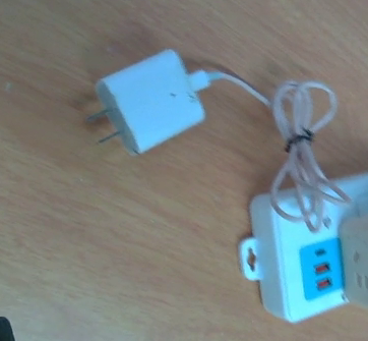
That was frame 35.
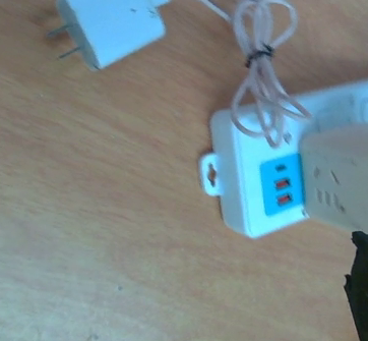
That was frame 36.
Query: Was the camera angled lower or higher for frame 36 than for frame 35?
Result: Lower
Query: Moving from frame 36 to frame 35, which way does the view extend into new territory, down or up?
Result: Up
